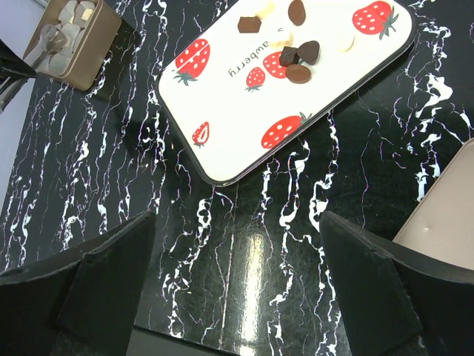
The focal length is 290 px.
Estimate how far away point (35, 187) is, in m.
0.623
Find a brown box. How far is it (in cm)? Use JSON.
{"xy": [79, 74], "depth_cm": 58.8}
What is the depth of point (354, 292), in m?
0.106
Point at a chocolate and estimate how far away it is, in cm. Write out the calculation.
Position in the image: (249, 25)
Opposite edges: (238, 24), (261, 24)
Apparent span = 261 − 238 = 23 px
True span ≈ 3.8 cm
Distance from the camera = focal length × true span / apparent span = 290 × 3.8 / 23 = 47.9 cm
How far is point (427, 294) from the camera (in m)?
0.064
